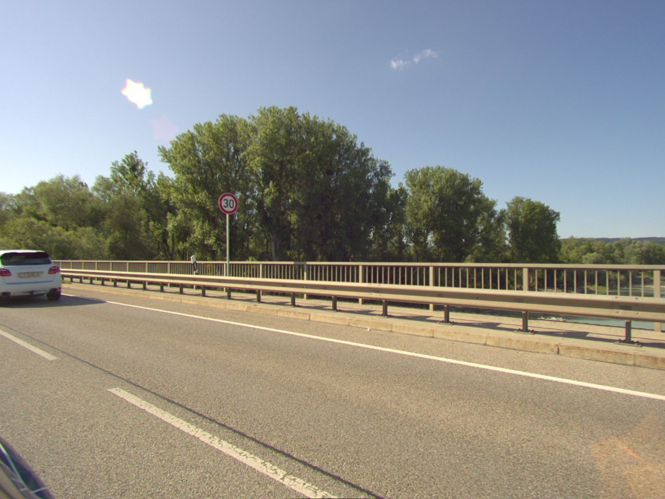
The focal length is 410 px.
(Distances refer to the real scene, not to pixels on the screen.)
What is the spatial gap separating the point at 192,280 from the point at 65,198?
5909 cm

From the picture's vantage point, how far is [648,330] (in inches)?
250

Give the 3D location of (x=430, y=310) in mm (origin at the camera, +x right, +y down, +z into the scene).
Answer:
(2054, 1249, 8702)

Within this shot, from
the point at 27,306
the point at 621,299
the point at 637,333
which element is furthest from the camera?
the point at 27,306

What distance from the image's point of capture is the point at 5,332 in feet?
27.1

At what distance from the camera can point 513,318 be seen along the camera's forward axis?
7.54m

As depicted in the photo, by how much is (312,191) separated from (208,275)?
56.7 metres

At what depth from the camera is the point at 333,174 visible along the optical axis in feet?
262

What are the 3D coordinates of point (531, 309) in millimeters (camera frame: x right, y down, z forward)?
(2931, 851, 6095)

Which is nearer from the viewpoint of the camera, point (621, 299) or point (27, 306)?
point (621, 299)

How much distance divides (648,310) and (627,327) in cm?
152

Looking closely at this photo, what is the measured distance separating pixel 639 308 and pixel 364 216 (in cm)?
7379

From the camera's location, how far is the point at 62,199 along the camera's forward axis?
58987 millimetres

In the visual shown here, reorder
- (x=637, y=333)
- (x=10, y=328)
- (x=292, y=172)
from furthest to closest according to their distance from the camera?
(x=292, y=172) > (x=10, y=328) > (x=637, y=333)

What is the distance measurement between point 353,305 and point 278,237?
6460 centimetres

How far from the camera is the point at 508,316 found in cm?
790

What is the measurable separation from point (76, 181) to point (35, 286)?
5752 centimetres

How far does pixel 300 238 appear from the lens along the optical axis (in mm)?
72743

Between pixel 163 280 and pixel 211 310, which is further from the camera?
pixel 163 280

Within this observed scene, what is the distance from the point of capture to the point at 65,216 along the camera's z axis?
57405mm

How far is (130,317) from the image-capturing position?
10.1 metres

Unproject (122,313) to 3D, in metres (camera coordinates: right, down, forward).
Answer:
(-5.43, 1.61, 10.75)
